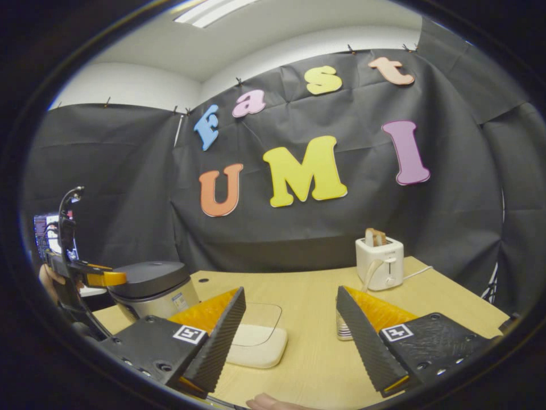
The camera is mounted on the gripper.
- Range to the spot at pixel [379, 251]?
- 45.9 centimeters
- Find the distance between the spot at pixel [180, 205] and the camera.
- 113.3 centimeters
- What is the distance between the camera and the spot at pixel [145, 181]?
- 99.5 centimeters
